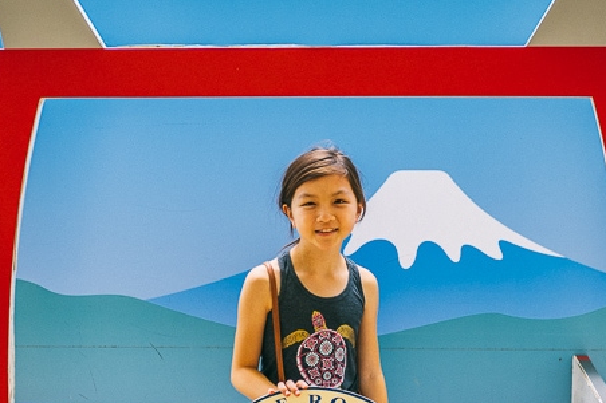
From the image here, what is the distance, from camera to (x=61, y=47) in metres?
1.65

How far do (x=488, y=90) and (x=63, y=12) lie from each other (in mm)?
754

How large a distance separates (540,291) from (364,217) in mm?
480

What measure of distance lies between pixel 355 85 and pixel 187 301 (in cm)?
93

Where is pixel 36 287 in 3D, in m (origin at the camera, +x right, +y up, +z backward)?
(-0.67, -0.22, -2.32)

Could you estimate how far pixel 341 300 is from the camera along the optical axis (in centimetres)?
218

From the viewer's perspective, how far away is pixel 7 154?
164 cm

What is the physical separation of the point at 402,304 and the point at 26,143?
42.2 inches

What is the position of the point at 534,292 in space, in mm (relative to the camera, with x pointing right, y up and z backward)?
(579, -228, -2311)

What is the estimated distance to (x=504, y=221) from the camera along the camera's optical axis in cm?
229

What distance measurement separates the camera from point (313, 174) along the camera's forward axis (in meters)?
2.08

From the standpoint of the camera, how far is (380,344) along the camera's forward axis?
91.5 inches

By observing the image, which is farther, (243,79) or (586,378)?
(586,378)

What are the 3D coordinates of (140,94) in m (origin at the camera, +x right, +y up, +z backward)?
(-0.29, 0.19, -1.64)

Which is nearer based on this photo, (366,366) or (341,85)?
(341,85)

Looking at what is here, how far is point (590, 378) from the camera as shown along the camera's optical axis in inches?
85.0

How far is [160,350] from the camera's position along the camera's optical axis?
2.34 meters

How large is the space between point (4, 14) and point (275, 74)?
50 cm

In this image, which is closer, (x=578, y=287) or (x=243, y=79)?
(x=243, y=79)

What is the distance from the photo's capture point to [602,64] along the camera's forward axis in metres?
1.61

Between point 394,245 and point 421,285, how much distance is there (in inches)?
4.8
